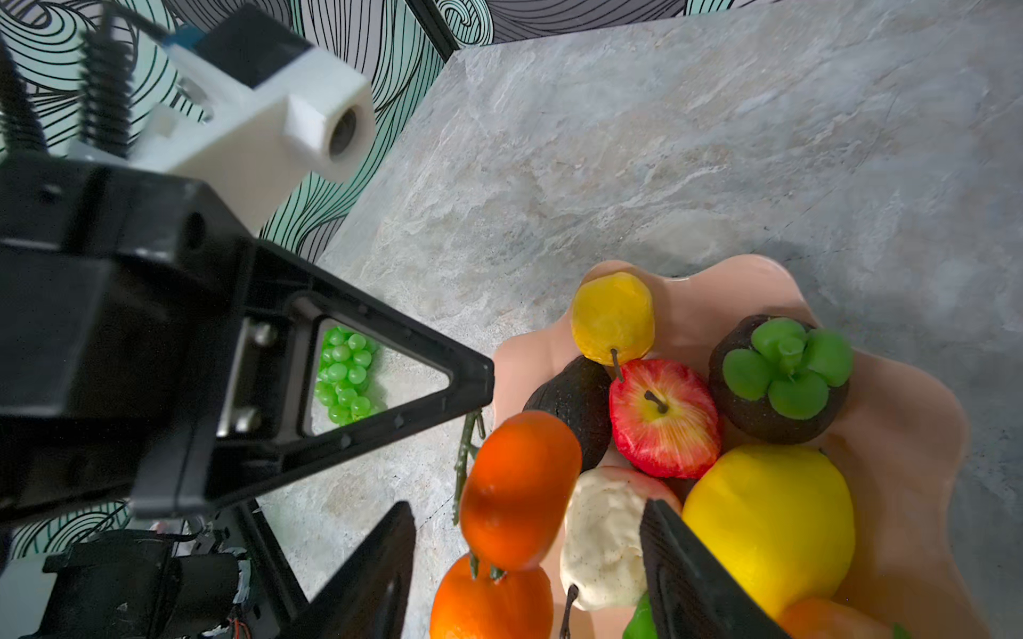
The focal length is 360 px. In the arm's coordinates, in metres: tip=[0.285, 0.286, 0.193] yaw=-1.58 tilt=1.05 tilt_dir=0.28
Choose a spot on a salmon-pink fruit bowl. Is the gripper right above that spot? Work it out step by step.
Salmon-pink fruit bowl: at (912, 442)
Spot straight below the gripper: (525, 519)
Gap right in the image ~ 0.131 m
Gap up in the image ~ 0.029 m
Image right, in the arm's axes = (cos(yaw), sin(yaw)) = (cos(-1.58), sin(-1.58)) = (-0.009, -1.000)
Image up, in the arm's axes = (-sin(yaw), cos(yaw)) = (1.000, -0.009)
Move = gap right * image right + gap up * image up = 0.131 * (-0.009, -1.000) + 0.029 * (1.000, -0.009) = (0.028, -0.131) m
Target = tip + move = (0.285, 0.286) + (0.028, -0.131) = (0.313, 0.155) m
Distance to move = sqrt(0.028**2 + (-0.131)**2) = 0.134 m
Lined up (within 0.02 m)? 0.134 >= 0.02, so no
